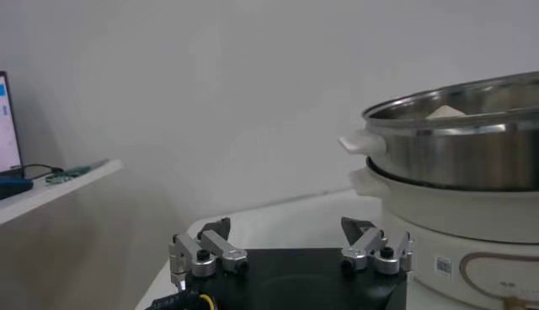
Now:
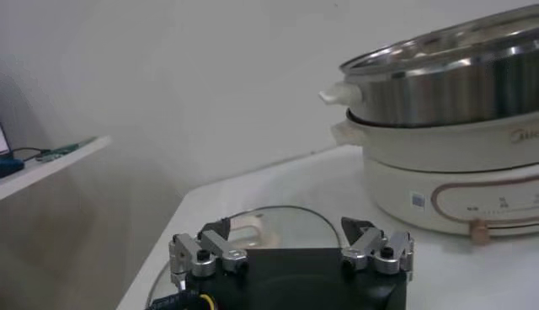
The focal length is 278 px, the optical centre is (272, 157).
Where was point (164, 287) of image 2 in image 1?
out of view
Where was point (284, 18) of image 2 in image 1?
[305, 59]
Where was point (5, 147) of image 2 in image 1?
[17, 162]
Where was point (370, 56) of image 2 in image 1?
[394, 103]
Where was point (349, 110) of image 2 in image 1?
[369, 159]
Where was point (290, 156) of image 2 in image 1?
[301, 194]
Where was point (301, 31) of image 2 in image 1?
[322, 72]
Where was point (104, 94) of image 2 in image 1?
[122, 118]
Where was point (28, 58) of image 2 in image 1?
[54, 78]
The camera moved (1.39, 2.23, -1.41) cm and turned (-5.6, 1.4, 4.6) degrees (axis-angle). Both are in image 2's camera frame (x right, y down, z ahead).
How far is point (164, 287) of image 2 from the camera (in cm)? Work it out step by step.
Match in image 1: out of view, so can't triangulate
Depth by eye ≈ 41.0 cm
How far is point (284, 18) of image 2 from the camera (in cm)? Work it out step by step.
Match in image 1: (305, 59)
Lens distortion: small
Without the rotation = (305, 59) rotated by (5.6, -1.4, -4.6) degrees = (290, 25)
Disparity in y = 25 - 18 = 7 px, too small to triangulate
Depth by eye ≈ 62.6 cm
